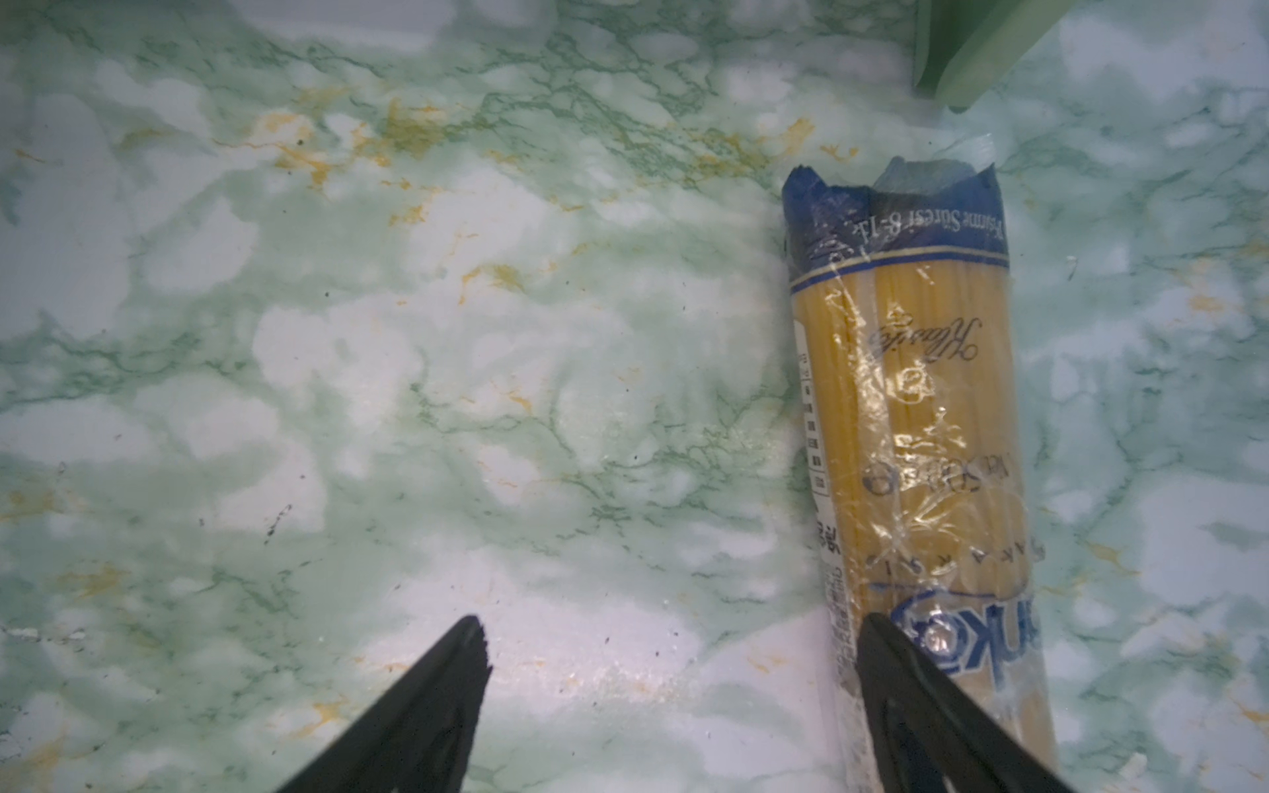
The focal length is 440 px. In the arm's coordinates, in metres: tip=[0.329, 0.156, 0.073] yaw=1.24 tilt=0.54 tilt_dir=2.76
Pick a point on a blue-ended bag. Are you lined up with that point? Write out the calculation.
Blue-ended bag: pixel (913, 412)
Going straight down, the gripper lands at: (657, 551)
Error right in the picture ≈ 0.071 m
Error up in the picture ≈ 0.045 m
Picture right, in the arm's axes = (cos(yaw), sin(yaw)) = (cos(1.24), sin(1.24)) = (0.325, 0.946)
Picture up, in the arm's axes = (-sin(yaw), cos(yaw)) = (-0.946, 0.325)
Move = error right · picture right + error up · picture up = 0.071 · (0.325, 0.946) + 0.045 · (-0.946, 0.325) = (-0.019, 0.082) m
Goal = tip + move = (0.329, 0.156) + (-0.019, 0.082) = (0.310, 0.238) m
Length of the move = √((-0.019)² + 0.082²) = 0.084 m
Lined up (within 0.02 m)? 0.084 ≥ 0.02, so no
